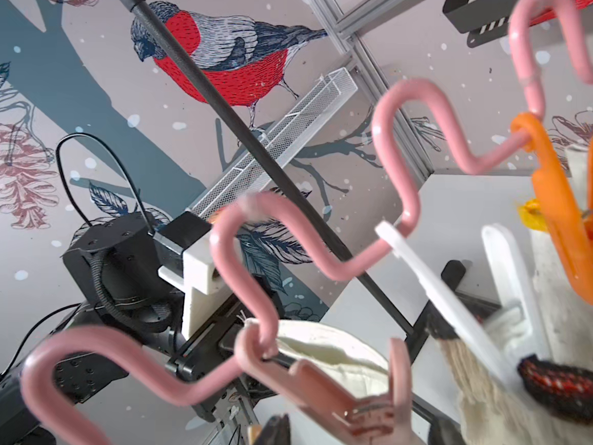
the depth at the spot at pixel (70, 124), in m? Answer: ~0.686 m
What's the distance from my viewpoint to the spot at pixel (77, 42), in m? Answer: ~0.677 m
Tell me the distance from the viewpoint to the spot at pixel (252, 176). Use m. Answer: ~0.757 m
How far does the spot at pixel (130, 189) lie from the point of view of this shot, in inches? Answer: ~28.7 in
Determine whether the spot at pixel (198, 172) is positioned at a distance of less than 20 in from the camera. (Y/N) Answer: N
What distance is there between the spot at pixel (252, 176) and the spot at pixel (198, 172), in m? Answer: ~0.112 m
